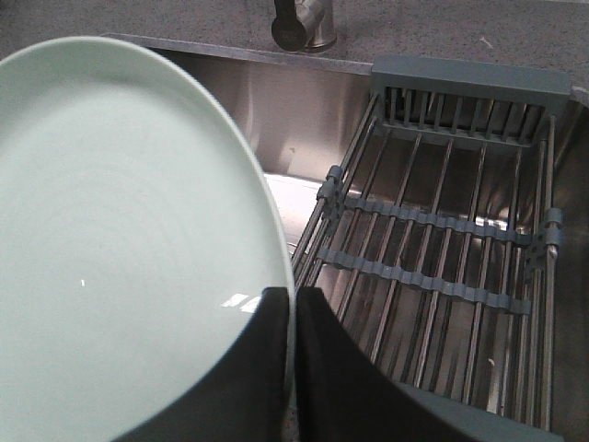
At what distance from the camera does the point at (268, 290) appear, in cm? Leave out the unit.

11.2

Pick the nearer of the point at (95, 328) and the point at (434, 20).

point at (95, 328)

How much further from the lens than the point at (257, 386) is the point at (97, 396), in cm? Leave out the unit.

9.4

